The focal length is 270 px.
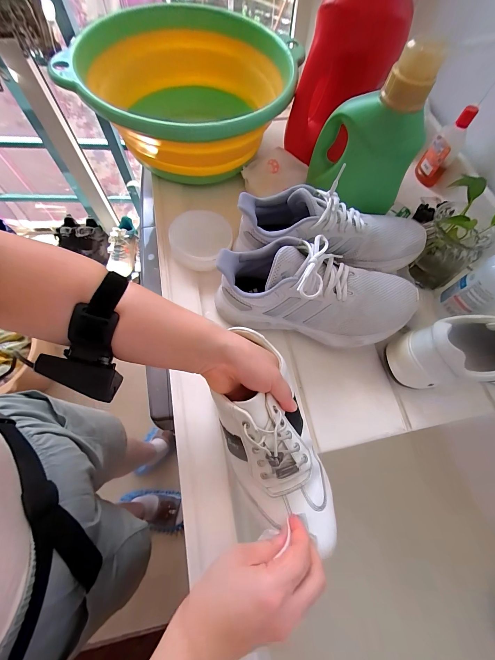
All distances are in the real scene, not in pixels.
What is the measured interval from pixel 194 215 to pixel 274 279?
0.694 feet

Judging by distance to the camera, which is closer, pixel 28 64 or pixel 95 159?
pixel 28 64

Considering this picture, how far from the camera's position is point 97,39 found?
0.659m

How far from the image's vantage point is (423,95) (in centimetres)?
32.7

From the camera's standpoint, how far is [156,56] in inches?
23.57

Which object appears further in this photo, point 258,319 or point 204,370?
point 258,319

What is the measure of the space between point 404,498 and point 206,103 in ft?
3.138

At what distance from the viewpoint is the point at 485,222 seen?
41.2cm

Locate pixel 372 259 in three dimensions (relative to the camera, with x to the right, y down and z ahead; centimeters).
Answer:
(18.2, -10.2, 39.7)

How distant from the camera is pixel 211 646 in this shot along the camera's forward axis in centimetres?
20.8

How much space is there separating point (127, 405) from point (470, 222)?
5.194 ft

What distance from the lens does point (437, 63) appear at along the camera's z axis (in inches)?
11.98

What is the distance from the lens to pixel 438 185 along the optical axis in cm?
58.4

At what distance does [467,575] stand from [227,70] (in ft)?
3.523

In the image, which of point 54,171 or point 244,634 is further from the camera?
point 54,171

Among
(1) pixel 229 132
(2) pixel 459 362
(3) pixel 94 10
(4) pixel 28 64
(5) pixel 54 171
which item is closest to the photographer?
(2) pixel 459 362

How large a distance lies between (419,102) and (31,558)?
0.661m

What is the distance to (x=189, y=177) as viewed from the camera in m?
0.503

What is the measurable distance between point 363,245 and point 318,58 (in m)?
0.277

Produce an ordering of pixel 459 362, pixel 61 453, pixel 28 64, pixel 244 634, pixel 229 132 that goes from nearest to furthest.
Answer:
pixel 244 634 < pixel 459 362 < pixel 61 453 < pixel 229 132 < pixel 28 64

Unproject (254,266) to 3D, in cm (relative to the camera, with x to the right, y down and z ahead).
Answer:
(1.0, -9.1, 39.5)

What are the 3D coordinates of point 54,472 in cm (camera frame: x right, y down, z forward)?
(-23.5, 17.3, 33.3)

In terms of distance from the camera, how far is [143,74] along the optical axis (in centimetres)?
68.3
